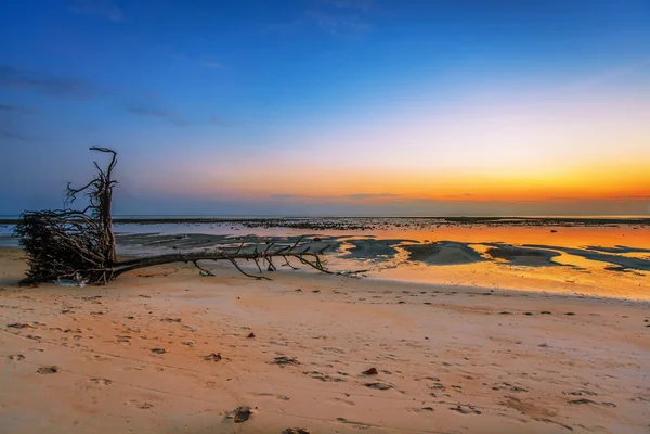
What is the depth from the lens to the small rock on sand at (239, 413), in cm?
387.5
